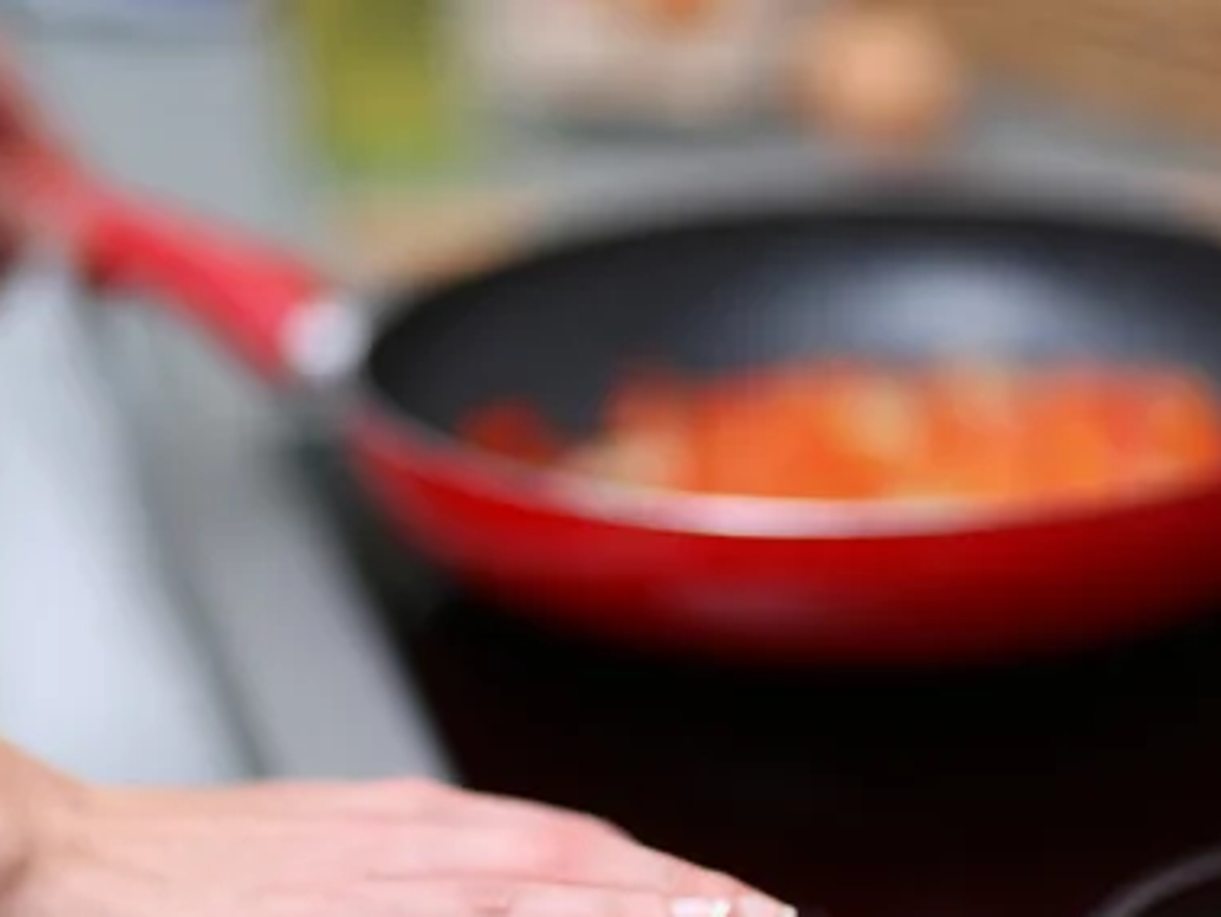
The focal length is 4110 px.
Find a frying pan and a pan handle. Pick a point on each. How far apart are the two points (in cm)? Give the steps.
Frying pan: pixel (780, 314), depth ≈ 117.2 cm
Pan handle: pixel (192, 269), depth ≈ 113.0 cm
Gap across the image ≈ 16.4 cm
Depth gap = 117.2 - 113.0 = 4.2 cm
Straight-line distance = √(gap across the image² + depth gap²) = √(16.4² + 4.2²) = 16.9 cm
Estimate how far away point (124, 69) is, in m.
1.496
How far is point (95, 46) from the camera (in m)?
1.524
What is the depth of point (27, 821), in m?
0.845
